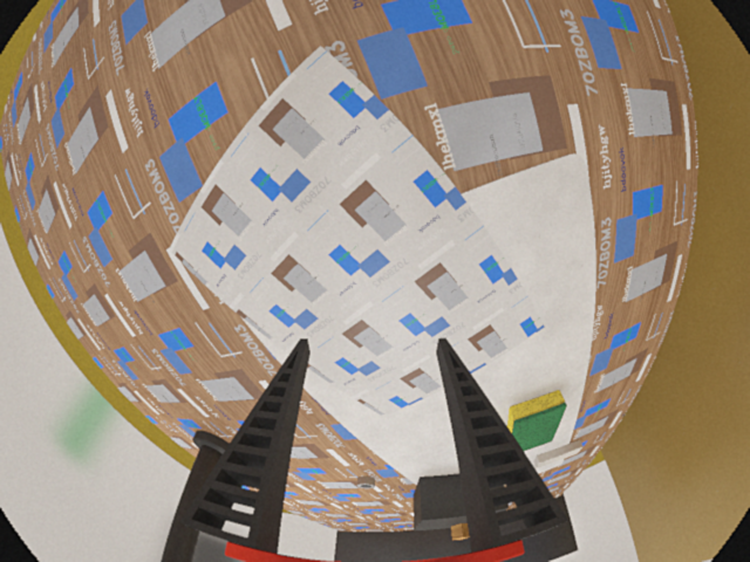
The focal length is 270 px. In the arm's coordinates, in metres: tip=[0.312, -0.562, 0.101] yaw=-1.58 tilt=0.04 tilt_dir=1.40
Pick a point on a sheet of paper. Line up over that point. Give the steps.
Sheet of paper: pixel (352, 244)
Where the gripper would land: (376, 283)
Offset right in the image ≈ -0.018 m
Offset up in the image ≈ 0.033 m
Image right, in the arm's axes = (cos(yaw), sin(yaw)) = (cos(-1.58), sin(-1.58)) = (-0.009, -1.000)
Image up, in the arm's axes = (-sin(yaw), cos(yaw)) = (1.000, -0.009)
Move = offset right × image right + offset up × image up = -0.018 × (-0.009, -1.000) + 0.033 × (1.000, -0.009) = (0.033, 0.018) m
Goal = tip + move = (0.312, -0.562) + (0.033, 0.018) = (0.345, -0.544) m
Length of the move = √(0.033² + 0.018²) = 0.038 m
Already lined up (within 0.02 m)? 0.038 ≥ 0.02, so no
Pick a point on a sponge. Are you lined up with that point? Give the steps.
Sponge: pixel (537, 419)
Where the gripper would land: (376, 283)
Offset right in the image ≈ 0.203 m
Offset up in the image ≈ -0.176 m
Image right, in the arm's axes = (cos(yaw), sin(yaw)) = (cos(-1.58), sin(-1.58)) = (-0.009, -1.000)
Image up, in the arm's axes = (-sin(yaw), cos(yaw)) = (1.000, -0.009)
Move = offset right × image right + offset up × image up = 0.203 × (-0.009, -1.000) + (-0.176) × (1.000, -0.009) = (-0.178, -0.201) m
Goal = tip + move = (0.312, -0.562) + (-0.178, -0.201) = (0.134, -0.763) m
Length of the move = √((-0.178)² + (-0.201)²) = 0.268 m
Lined up (within 0.02 m)? 0.268 ≥ 0.02, so no
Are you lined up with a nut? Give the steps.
Nut: pixel (366, 480)
Where the gripper would land: (376, 283)
Offset right in the image ≈ -0.016 m
Offset up in the image ≈ -0.420 m
Image right, in the arm's axes = (cos(yaw), sin(yaw)) = (cos(-1.58), sin(-1.58)) = (-0.009, -1.000)
Image up, in the arm's axes = (-sin(yaw), cos(yaw)) = (1.000, -0.009)
Move = offset right × image right + offset up × image up = -0.016 × (-0.009, -1.000) + (-0.420) × (1.000, -0.009) = (-0.420, 0.020) m
Goal = tip + move = (0.312, -0.562) + (-0.420, 0.020) = (-0.108, -0.542) m
Length of the move = √((-0.420)² + 0.020²) = 0.420 m
Lined up (within 0.02 m)? 0.420 ≥ 0.02, so no
